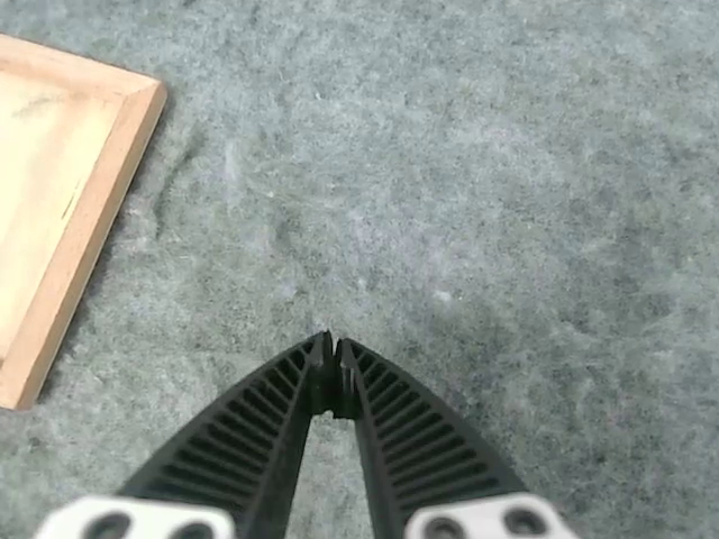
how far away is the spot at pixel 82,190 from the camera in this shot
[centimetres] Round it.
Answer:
18
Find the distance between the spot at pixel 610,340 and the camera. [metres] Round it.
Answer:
0.18
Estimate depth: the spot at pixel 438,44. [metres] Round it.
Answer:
0.21
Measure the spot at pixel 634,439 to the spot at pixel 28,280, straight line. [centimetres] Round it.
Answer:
22
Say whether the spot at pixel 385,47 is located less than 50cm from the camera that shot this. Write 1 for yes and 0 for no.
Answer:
1
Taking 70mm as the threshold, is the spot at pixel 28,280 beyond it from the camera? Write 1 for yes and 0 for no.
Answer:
1
